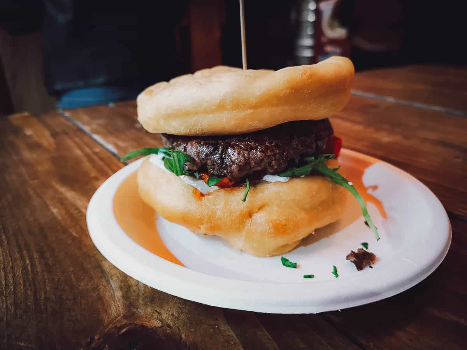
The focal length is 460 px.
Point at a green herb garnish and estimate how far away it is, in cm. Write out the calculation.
Location: (334, 178)
Edges: (304, 159), (378, 235)
Span in pixels = √((378 - 304)² + (235 - 159)²) = 106 px
Real span ≈ 5.6 cm
Depth = focal length · real span / span in pixels = 460 · 5.6 / 106 = 24.3 cm
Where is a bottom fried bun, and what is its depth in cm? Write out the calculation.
Location: (251, 216)
Edges: (142, 198), (341, 216)
Span in pixels = √((341 - 142)² + (216 - 198)²) = 200 px
Real span ≈ 10.2 cm
Depth = focal length · real span / span in pixels = 460 · 10.2 / 200 = 23.5 cm
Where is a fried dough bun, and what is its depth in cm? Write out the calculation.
Location: (244, 97)
Edges: (138, 112), (351, 82)
Span in pixels = √((351 - 138)² + (112 - 82)²) = 215 px
Real span ≈ 10.3 cm
Depth = focal length · real span / span in pixels = 460 · 10.3 / 215 = 22.0 cm
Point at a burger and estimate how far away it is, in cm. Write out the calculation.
Location: (248, 152)
Edges: (121, 159), (340, 146)
Span in pixels = √((340 - 121)² + (159 - 146)²) = 219 px
Real span ≈ 11.1 cm
Depth = focal length · real span / span in pixels = 460 · 11.1 / 219 = 23.3 cm
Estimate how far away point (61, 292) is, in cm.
20.3
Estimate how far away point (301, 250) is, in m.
0.236
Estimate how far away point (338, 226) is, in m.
0.253
